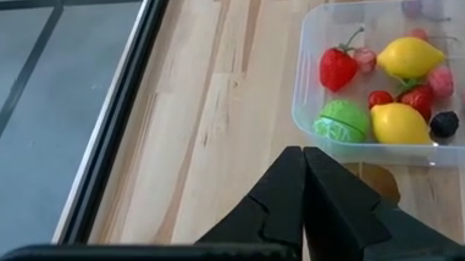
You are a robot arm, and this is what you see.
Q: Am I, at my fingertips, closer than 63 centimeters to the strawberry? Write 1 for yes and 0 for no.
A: 1
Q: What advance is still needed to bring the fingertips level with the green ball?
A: 25.2 centimeters
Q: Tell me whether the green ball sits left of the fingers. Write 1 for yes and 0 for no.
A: 0
